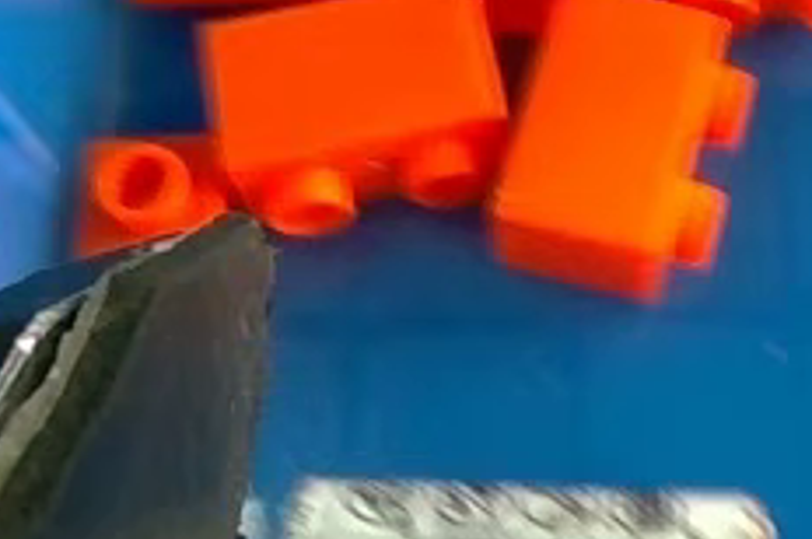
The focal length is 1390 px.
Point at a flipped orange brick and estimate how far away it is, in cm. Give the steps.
Location: (600, 204)
Endpoints: (586, 286), (664, 3)
Span in pixels = √((664 − 586)² + (286 − 3)²) = 294 px
Physical span ≈ 3.3 cm
Depth = focal length × physical span ÷ span in pixels = 1390 × 3.3 ÷ 294 = 15.6 cm
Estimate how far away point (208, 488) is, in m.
0.082
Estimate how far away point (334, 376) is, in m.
0.150
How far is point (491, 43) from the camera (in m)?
0.160
